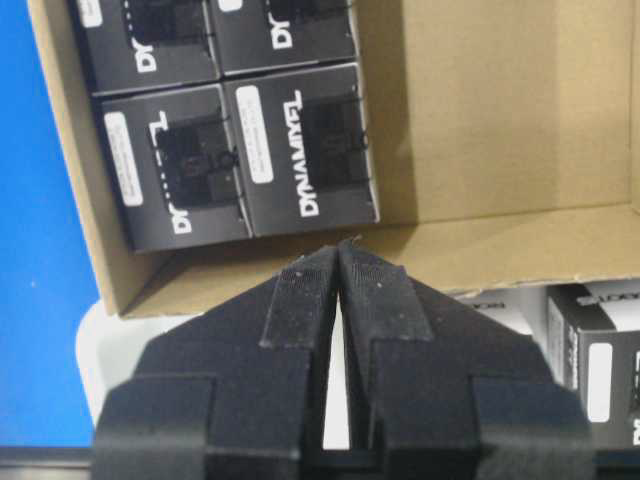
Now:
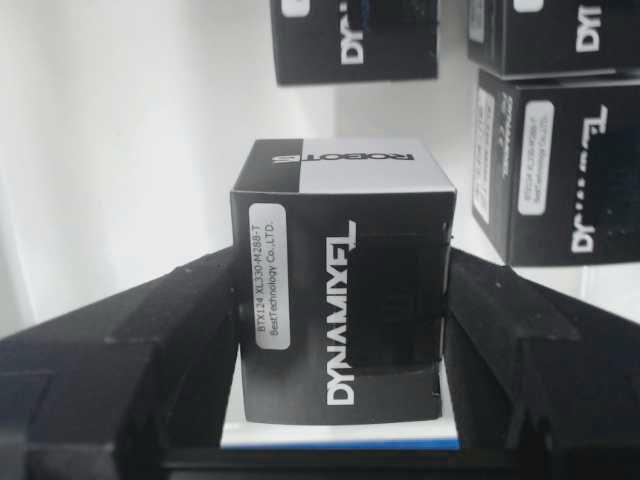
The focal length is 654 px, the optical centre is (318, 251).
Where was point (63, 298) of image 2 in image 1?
out of view
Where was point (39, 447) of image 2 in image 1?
on the gripper
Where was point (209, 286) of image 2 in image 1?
on the gripper
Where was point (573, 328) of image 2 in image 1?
on the gripper
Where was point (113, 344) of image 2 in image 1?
on the gripper
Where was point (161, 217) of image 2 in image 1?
out of view
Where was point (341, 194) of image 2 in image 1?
out of view
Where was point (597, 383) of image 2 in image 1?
on the gripper
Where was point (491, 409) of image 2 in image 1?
on the gripper
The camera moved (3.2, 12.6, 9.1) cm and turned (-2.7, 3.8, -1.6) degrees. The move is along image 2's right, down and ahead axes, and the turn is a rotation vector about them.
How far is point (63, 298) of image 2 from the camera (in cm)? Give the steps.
Match in image 1: out of view, so can't triangulate
Depth by eye ~ 27.4 cm
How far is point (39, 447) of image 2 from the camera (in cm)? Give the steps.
Match in image 1: it moves with the camera, so can't triangulate
Depth by eye ~ 8.0 cm
